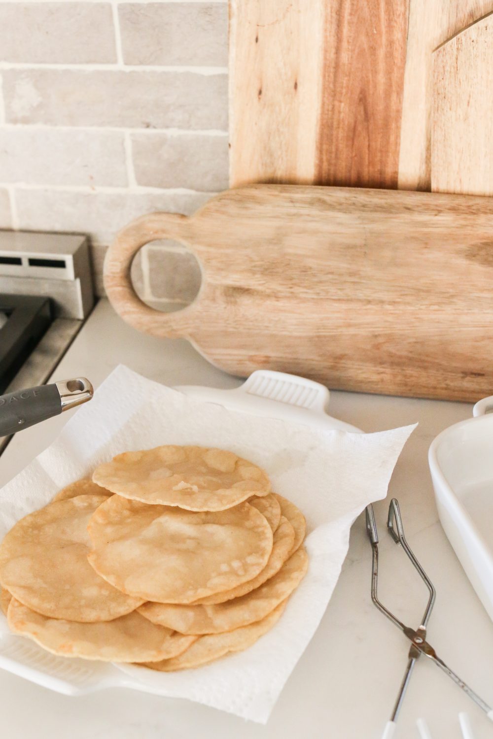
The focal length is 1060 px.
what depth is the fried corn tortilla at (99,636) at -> In this image, the depth of the fried corn tortilla at (99,636) is roughly 75.9 cm.
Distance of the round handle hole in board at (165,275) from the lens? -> As far as I can tell, the round handle hole in board at (165,275) is 113.9 cm from the camera.
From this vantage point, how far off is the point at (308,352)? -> In this image, the depth of the point at (308,352) is roughly 101.2 cm.
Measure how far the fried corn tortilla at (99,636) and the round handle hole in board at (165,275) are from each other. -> A straight line from the fried corn tortilla at (99,636) to the round handle hole in board at (165,275) would be 48.0 cm long.
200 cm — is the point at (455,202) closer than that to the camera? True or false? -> True
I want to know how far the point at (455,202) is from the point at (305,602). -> The distance separating the point at (455,202) and the point at (305,602) is roughly 38.7 cm.
